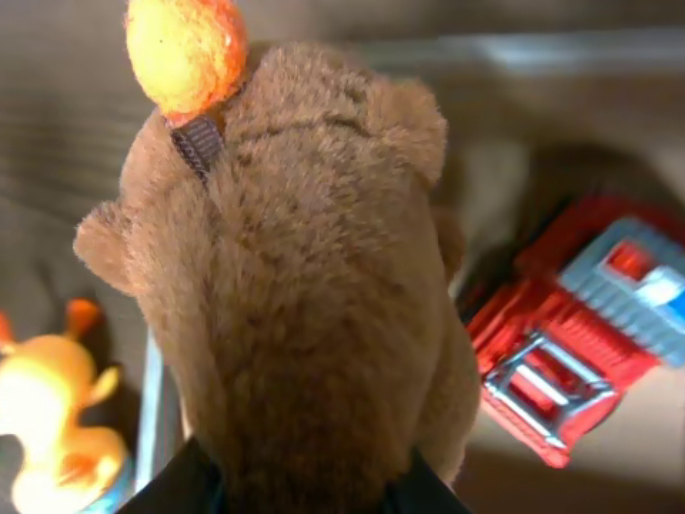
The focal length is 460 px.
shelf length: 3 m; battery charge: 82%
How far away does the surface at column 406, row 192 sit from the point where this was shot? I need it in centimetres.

Approx. 8.5cm

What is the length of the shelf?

3 m

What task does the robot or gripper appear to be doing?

Picking up or moving a plush toy

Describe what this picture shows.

A brown plush toy with a fuzzy orange and yellow ball on it is seen close up from above, with a red toy vehicle on the right and a yellow-orange toy figure on the lower left.

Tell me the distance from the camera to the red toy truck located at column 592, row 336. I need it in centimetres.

Approx. 14.3cm

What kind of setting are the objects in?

A brownish surface with a pale-edged tray or box

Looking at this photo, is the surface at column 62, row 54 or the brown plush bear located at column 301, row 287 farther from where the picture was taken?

The surface at column 62, row 54

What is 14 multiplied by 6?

14 multiplied by 6 is 84.

